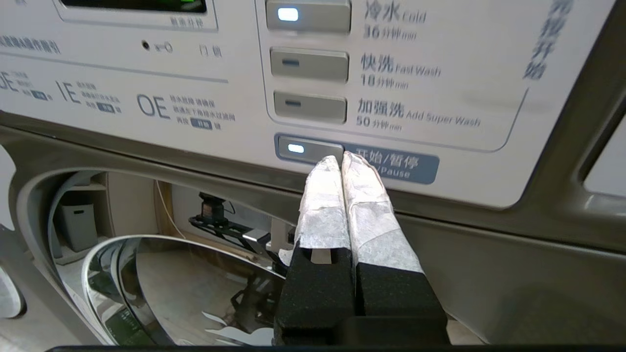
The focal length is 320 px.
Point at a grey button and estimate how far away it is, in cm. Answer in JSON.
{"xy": [294, 15], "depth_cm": 10.8}
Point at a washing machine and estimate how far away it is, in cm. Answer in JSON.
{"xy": [181, 101], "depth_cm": 14.4}
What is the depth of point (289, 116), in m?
0.132
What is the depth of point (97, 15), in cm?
13.2
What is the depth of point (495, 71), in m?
0.101
